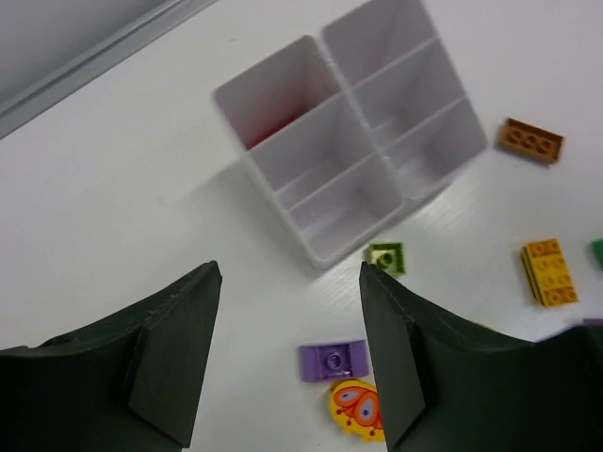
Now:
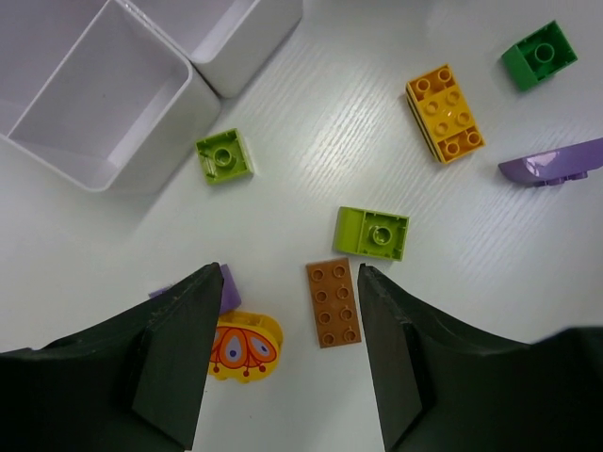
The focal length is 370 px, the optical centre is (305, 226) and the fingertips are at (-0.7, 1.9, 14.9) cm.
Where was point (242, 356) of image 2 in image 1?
[372, 417]
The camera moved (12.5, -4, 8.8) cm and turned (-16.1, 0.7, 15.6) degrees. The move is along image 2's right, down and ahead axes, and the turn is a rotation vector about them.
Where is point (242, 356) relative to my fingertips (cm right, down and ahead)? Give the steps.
Same point in image 1: (372, 417)
Lens distortion: small
With the camera's turn undone = (372, 417) rotated by (16.1, -0.7, -15.6) degrees = (393, 279)
Disparity in x = 393 − 242 = 151 px
Pixels from centre = 393 − 305 = 88 px
Depth = (focal length × move right − pixels from centre × move ahead) / disparity = (370 × 12.5 − 88 × 8.8) / 151 = (4625 − 774.4) / 151 = 3850.6 / 151 = 25.5 cm
Right of the camera = (x − centre x) × depth / focal length = (242 − 305) × 25.5 / 370 = -4.3 cm
Down from the camera = (y − centre y) × depth / focal length = (356 − 226) × 25.5 / 370 = 9.0 cm
Offset = (right, down, depth) − fingertips = (-4.3, 9.0, 25.5) − (-0.7, 1.9, 14.9) = (-3.6, 7.1, 10.6) cm
Between the fingers? no
